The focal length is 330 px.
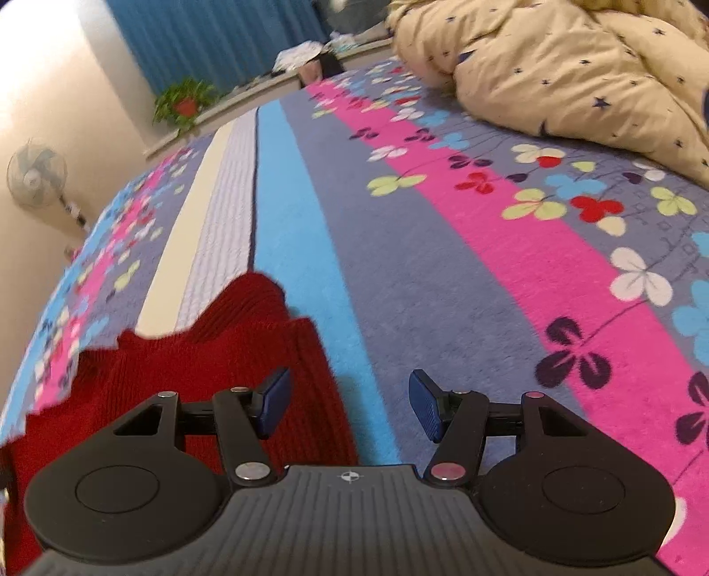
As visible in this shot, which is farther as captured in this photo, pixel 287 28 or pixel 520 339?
pixel 287 28

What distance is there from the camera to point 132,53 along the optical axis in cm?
154.7

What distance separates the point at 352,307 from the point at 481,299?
113 mm

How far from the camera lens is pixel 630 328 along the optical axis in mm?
187

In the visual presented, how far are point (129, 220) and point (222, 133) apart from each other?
53.5 centimetres

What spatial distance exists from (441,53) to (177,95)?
6.114ft

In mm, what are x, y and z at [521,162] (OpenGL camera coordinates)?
(234, 184, -384)

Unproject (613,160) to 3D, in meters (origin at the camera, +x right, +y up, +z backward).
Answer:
(0.365, 0.190, -0.323)

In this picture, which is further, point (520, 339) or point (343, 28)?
point (343, 28)

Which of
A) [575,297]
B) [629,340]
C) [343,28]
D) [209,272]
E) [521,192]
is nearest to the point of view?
[629,340]

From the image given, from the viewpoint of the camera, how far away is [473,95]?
45.4cm

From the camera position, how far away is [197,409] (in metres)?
0.09

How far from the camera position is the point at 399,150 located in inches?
19.96

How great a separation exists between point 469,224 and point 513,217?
0.162 ft

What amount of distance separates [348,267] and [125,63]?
2480 mm

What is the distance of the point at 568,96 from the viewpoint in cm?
31.8

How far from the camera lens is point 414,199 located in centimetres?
39.0

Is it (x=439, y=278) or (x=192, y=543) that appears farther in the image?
(x=439, y=278)

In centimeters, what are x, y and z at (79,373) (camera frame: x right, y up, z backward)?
(-36.9, -10.4, -33.1)

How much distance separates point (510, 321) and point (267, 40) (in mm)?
2514

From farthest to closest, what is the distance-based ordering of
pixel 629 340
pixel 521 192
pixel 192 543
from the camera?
pixel 521 192 → pixel 629 340 → pixel 192 543

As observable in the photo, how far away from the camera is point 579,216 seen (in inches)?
11.10

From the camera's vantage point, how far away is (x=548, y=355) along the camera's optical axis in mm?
204
